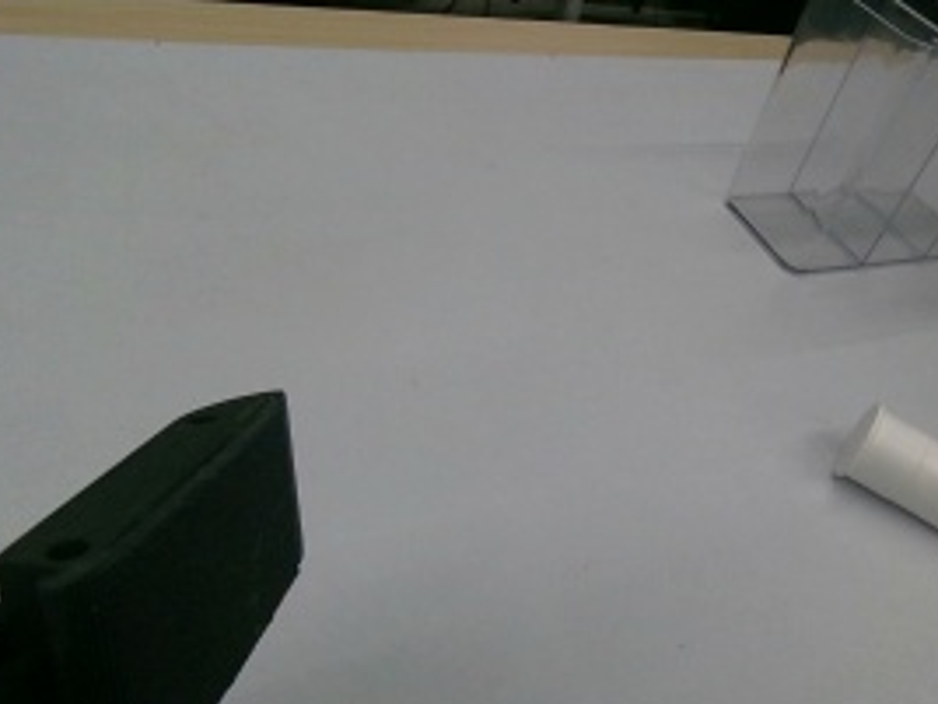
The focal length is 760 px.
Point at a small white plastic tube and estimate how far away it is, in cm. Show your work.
Location: (894, 460)
Edge pixels: (889, 500), (924, 435)
Span in the image = √((924 − 889)² + (500 − 435)²) = 74 px
True span ≈ 2.3 cm
Distance from the camera = focal length × true span / span in the image = 760 × 2.3 / 74 = 23.6 cm
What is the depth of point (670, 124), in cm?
40.6
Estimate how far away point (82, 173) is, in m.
0.268
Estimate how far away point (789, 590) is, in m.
0.219
